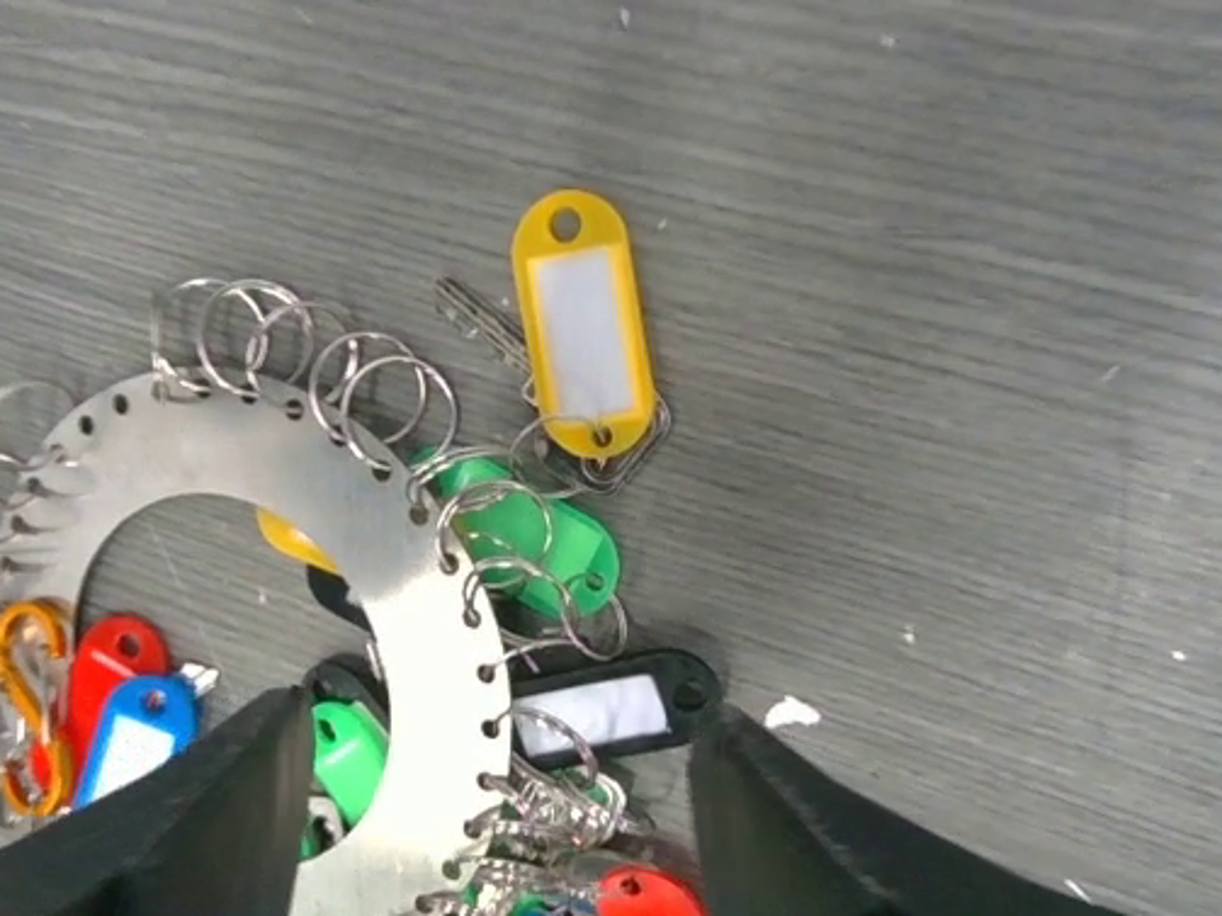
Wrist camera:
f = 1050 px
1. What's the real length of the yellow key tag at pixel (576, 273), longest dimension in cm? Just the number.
4.9
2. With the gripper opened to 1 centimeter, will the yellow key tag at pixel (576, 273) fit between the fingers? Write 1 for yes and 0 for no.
0
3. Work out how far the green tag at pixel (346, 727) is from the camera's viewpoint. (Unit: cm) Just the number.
22.9
